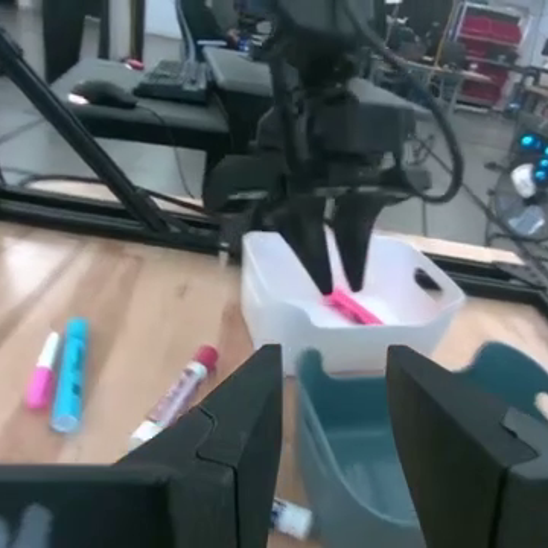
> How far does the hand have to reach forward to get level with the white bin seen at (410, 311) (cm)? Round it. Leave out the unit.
39
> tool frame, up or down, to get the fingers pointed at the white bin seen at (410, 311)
down
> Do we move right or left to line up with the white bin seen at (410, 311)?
right
